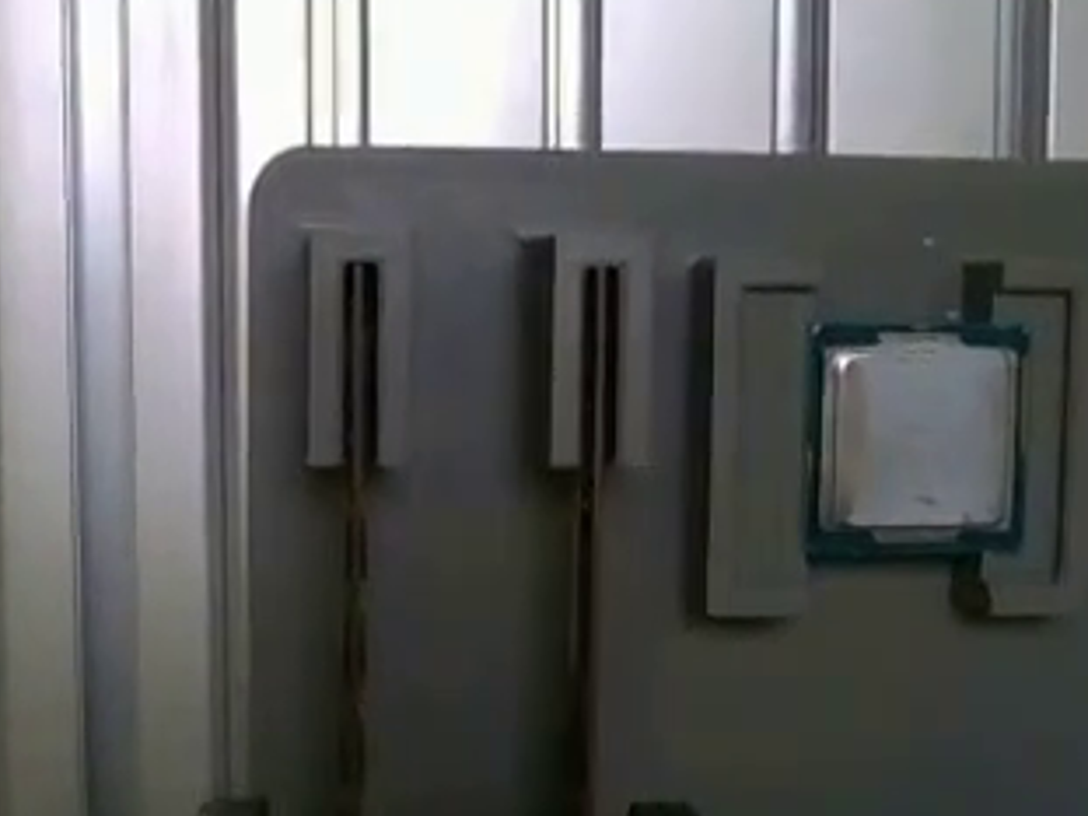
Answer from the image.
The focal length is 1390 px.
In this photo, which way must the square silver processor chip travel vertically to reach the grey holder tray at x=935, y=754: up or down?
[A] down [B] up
A
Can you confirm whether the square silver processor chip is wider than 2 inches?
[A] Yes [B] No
B
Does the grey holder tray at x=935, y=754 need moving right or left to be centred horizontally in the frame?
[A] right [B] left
B
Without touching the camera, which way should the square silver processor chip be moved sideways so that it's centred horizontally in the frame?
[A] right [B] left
B
